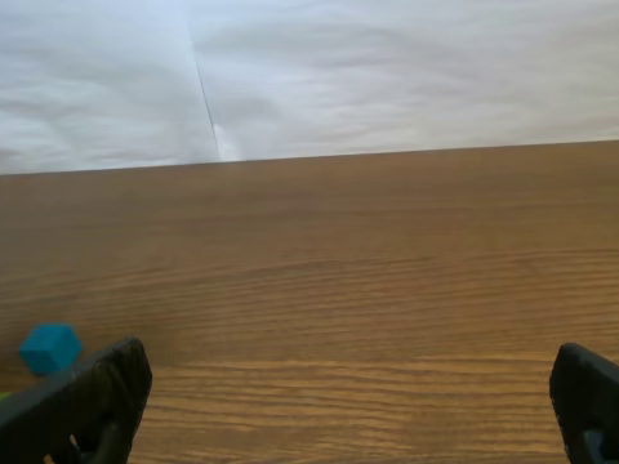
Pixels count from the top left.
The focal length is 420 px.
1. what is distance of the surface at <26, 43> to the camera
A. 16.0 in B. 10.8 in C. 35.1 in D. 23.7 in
D
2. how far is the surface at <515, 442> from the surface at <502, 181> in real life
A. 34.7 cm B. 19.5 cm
A
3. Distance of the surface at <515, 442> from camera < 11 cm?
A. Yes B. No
B
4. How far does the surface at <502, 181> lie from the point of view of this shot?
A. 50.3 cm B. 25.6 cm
A
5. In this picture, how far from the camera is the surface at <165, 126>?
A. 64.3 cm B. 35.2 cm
A
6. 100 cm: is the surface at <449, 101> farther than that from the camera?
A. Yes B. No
B
